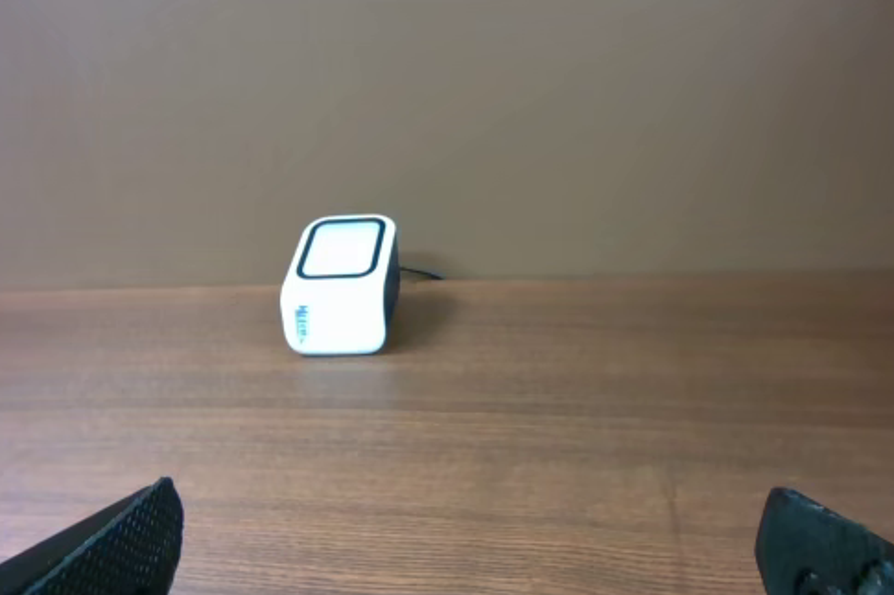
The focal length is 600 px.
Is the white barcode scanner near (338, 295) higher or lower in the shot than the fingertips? higher
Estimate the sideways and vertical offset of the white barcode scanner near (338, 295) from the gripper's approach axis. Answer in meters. left 0.111, down 0.133
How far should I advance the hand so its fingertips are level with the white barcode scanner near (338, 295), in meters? 0.377
